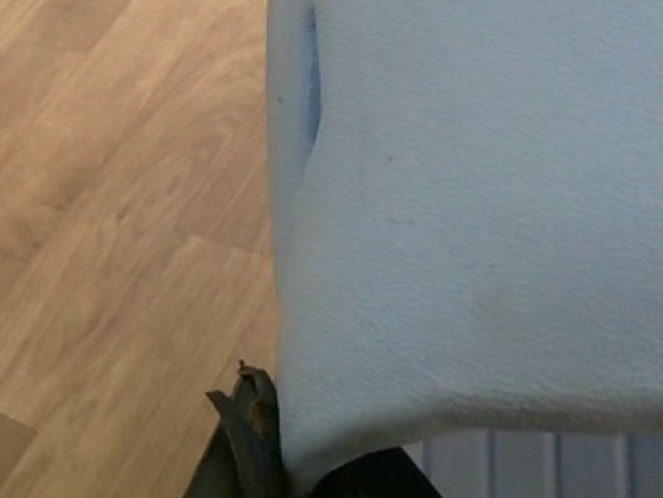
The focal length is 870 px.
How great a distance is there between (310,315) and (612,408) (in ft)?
0.084

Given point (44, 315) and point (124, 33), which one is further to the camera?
point (124, 33)

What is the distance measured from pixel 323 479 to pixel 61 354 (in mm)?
634

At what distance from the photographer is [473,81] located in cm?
7.5

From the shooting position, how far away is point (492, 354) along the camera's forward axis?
0.222 ft

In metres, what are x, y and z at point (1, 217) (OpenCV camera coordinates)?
(-0.308, -0.029, 0.774)

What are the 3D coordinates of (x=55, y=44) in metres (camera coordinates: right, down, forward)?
(-0.301, -0.223, 0.906)

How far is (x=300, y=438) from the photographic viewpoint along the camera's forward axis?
0.076 meters

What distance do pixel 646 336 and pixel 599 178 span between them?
0.040 ft

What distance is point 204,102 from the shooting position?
2.633 ft

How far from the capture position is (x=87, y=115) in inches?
32.69

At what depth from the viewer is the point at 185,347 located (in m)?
0.647

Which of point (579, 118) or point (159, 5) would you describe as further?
point (159, 5)

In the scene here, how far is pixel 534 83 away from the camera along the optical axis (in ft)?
0.237

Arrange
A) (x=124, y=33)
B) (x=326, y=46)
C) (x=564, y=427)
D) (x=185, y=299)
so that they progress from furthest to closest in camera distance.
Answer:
(x=124, y=33) > (x=185, y=299) > (x=326, y=46) > (x=564, y=427)

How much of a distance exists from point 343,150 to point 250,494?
32 mm

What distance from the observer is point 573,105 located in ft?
0.231

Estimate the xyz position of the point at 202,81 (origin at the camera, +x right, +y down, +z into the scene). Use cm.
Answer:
(-12.5, -16.2, 82.2)

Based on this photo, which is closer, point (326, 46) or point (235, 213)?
point (326, 46)

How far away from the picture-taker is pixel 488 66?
0.245ft

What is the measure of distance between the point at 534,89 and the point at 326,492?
38mm

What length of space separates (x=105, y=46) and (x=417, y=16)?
86.2 centimetres

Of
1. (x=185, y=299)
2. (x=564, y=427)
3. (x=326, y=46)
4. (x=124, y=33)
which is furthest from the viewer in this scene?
(x=124, y=33)
